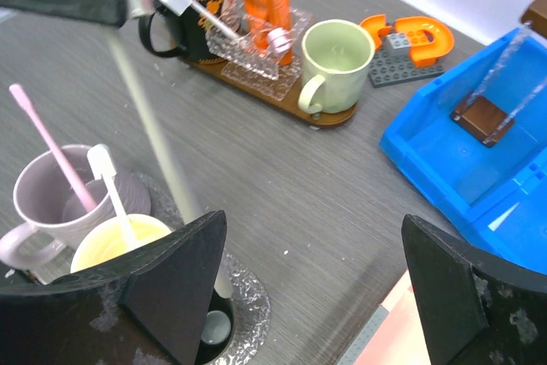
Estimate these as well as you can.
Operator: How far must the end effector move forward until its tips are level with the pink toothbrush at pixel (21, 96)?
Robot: ~17.5 cm
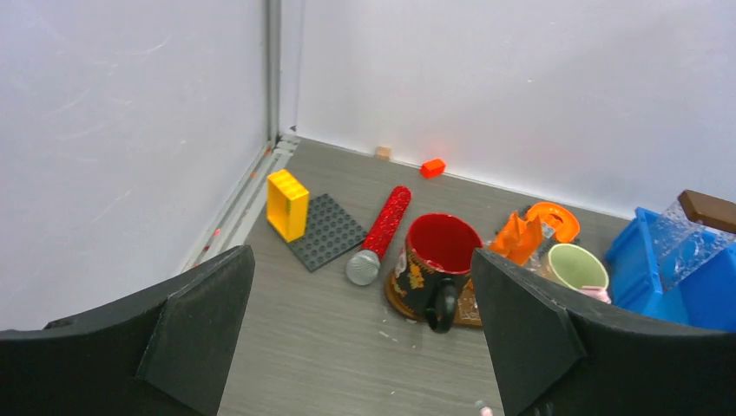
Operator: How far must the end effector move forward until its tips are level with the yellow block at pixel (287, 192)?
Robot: ~29.3 cm
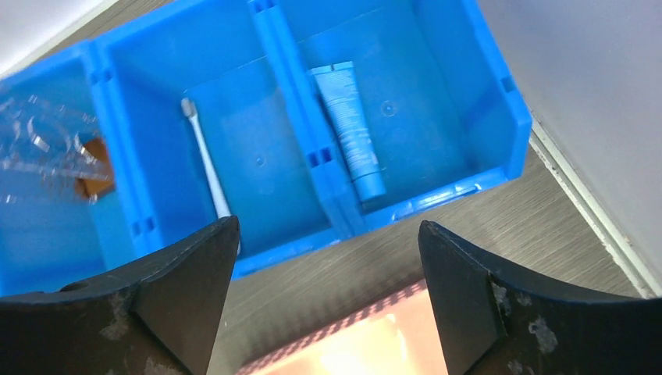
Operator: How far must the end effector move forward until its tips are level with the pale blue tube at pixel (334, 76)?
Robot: ~23.8 cm
